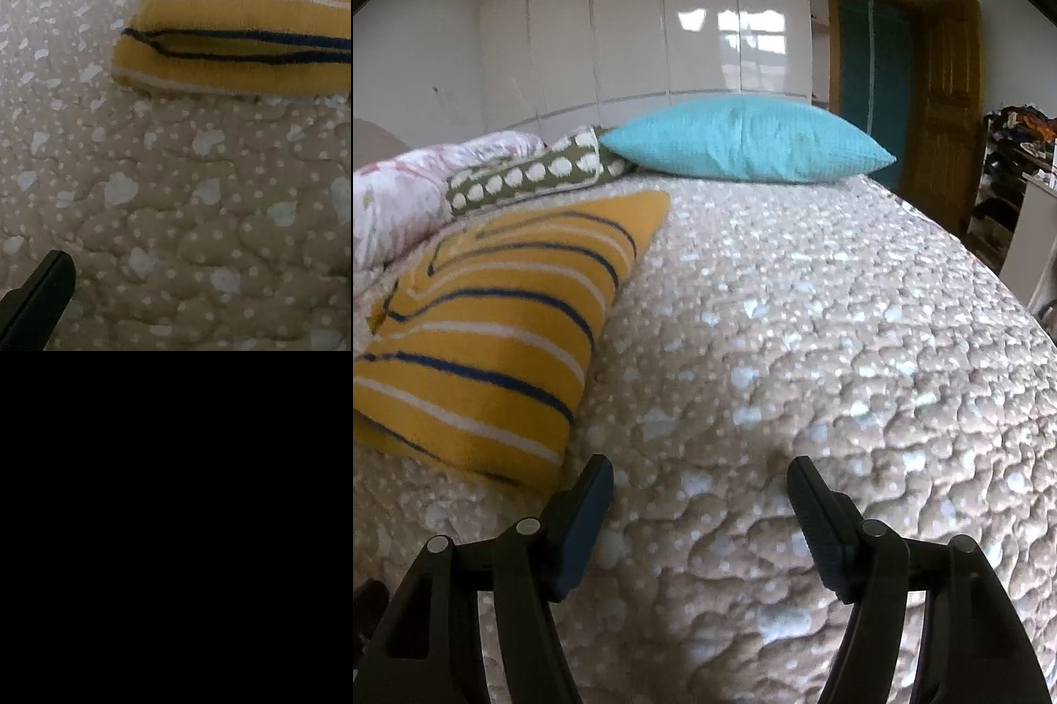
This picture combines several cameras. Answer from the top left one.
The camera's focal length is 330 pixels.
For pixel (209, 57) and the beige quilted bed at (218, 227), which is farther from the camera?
My answer is pixel (209, 57).
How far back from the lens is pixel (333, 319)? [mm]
About 94 mm from the camera.
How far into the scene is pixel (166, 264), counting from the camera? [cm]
About 12.0 cm from the camera.
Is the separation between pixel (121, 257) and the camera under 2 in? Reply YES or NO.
NO
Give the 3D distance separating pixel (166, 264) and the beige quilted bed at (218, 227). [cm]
2.4 cm or so.
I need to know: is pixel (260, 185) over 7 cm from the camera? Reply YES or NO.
YES
